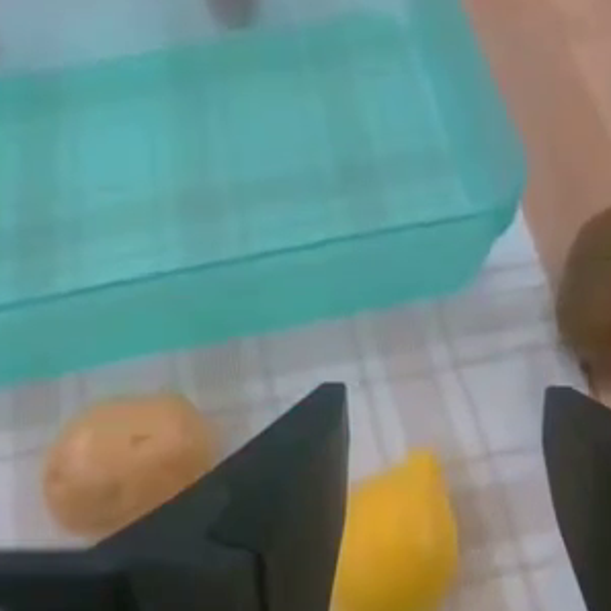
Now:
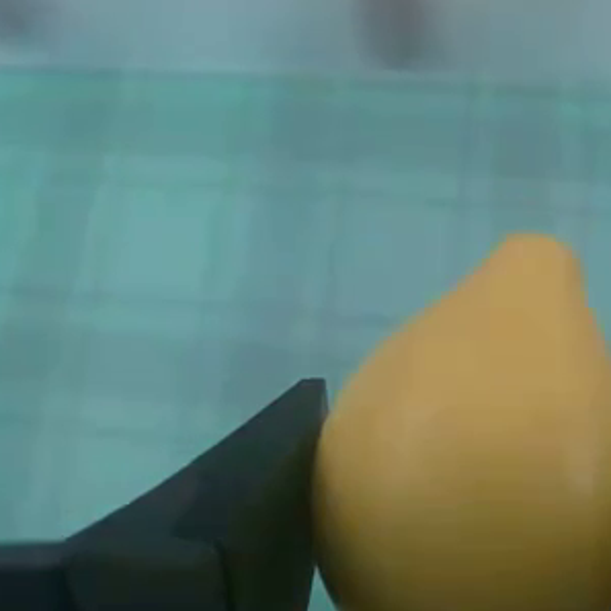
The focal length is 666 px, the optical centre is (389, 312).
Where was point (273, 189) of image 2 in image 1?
[177, 111]
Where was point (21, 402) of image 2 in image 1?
[33, 266]
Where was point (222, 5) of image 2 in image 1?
[121, 5]
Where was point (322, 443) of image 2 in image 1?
on the gripper
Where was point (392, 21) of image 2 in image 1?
out of view
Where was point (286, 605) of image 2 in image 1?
on the gripper
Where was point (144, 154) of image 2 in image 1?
[85, 111]
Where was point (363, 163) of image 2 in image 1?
[232, 84]
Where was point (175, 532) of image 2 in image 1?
on the gripper
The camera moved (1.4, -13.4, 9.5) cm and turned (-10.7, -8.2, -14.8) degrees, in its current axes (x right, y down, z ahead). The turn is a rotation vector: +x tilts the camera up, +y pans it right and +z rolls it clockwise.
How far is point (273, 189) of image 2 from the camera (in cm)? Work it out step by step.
Match in image 1: (177, 111)
Lens distortion: small
Corrected for the turn = (177, 111) rotated by (10.7, 8.2, 14.8) degrees = (341, -64)
Parallax in y = -64 - 189 = -253 px
Pixels from centre = -64 - 312 = -376 px
Depth = (focal length * move down - pixels from centre * move ahead) / parallax = (666 * (-13.4) - (-376) * 9.5) / (-253) = (-8924.4 - (-3572)) / (-253) = -5352.4 / (-253) = 21.2 cm
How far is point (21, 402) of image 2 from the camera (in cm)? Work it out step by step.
Match in image 1: (33, 266)
Lens distortion: small
Corrected for the turn = (33, 266) rotated by (10.7, 8.2, 14.8) degrees = (173, 69)
Parallax in y = 69 - 402 = -333 px
Pixels from centre = 69 - 312 = -243 px
Depth = (focal length * move down - pixels from centre * move ahead) / parallax = (666 * (-13.4) - (-243) * 9.5) / (-333) = (-8924.4 - (-2308.5)) / (-333) = -6615.9 / (-333) = 19.9 cm
